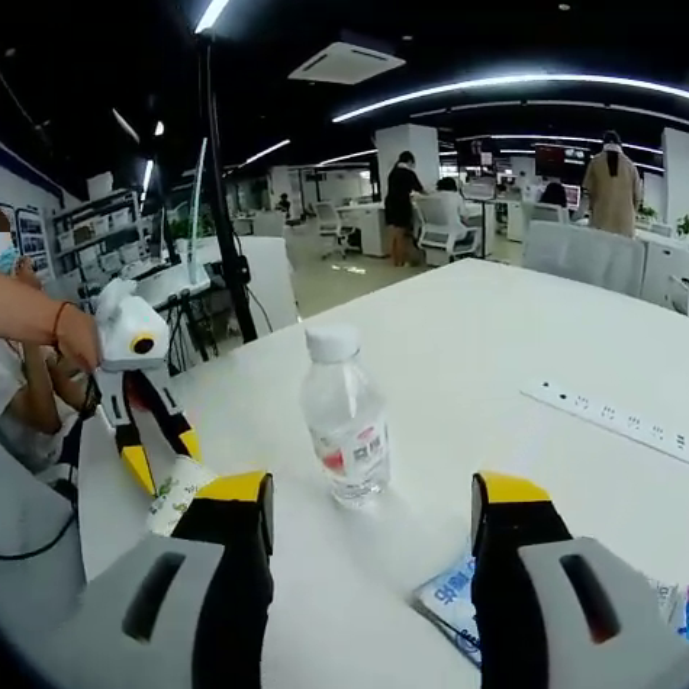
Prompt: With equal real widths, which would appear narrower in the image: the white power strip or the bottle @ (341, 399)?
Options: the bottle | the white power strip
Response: the white power strip

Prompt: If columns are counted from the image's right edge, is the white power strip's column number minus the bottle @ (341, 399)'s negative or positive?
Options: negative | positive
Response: negative

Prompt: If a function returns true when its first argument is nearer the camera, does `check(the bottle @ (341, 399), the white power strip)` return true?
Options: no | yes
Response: yes

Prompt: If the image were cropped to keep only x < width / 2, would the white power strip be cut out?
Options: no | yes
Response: yes

